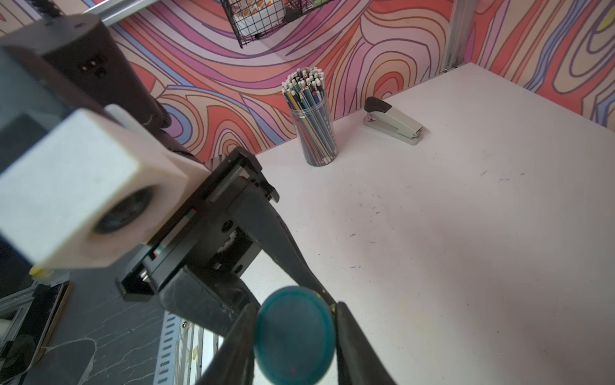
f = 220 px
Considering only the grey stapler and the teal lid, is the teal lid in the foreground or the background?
The foreground

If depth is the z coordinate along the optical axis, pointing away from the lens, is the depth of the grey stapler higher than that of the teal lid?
Yes

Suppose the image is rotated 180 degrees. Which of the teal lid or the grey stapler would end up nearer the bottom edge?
The grey stapler

